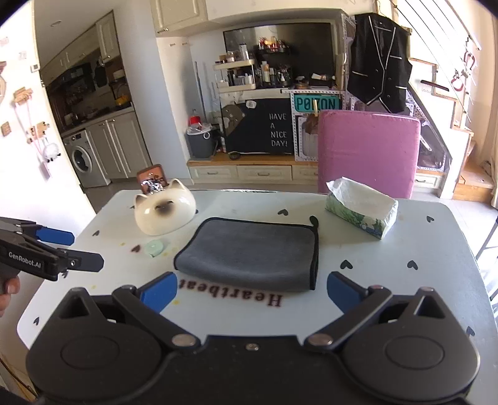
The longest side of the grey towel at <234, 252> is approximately 30.0 centimetres.
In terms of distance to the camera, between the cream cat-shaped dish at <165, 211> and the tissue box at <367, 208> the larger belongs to the cream cat-shaped dish.
